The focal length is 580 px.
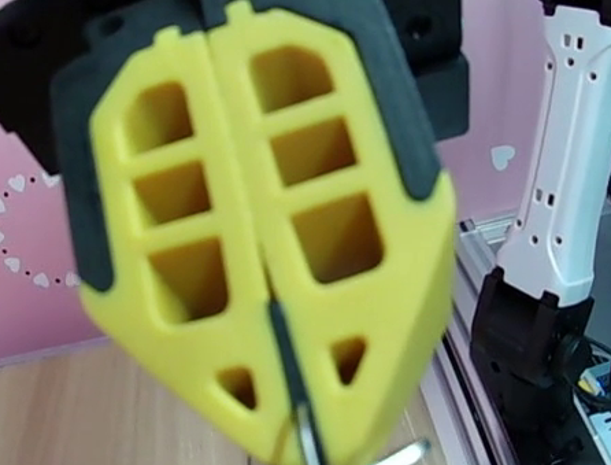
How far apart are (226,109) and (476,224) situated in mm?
688

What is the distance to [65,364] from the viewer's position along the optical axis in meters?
0.655

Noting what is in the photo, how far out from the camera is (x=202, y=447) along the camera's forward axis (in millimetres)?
508

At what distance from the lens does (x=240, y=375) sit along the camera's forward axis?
71mm

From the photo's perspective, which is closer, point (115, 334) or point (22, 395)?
point (115, 334)

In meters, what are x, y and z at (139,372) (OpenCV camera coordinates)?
(-0.186, 0.156, 0.616)

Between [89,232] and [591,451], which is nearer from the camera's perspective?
[89,232]

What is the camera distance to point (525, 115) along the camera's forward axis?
0.674 meters

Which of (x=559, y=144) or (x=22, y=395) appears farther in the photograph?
(x=22, y=395)

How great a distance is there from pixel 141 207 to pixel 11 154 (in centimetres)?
65.0

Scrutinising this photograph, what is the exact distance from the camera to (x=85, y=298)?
74mm

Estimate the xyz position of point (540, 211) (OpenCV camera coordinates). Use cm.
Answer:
(15.8, -1.5, 36.4)

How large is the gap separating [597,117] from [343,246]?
1.038ft

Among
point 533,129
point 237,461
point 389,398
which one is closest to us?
point 389,398

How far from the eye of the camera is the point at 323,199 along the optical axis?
0.074m

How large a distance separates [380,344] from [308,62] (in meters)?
0.041

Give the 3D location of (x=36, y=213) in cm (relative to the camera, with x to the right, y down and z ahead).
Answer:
(-33.8, -2.7, 67.0)

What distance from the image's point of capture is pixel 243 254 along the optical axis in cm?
7.3

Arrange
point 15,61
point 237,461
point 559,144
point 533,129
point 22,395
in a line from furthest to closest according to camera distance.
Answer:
point 533,129, point 22,395, point 237,461, point 559,144, point 15,61

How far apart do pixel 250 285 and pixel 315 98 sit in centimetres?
3.0

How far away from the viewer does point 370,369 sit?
0.223ft

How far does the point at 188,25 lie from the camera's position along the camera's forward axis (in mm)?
86
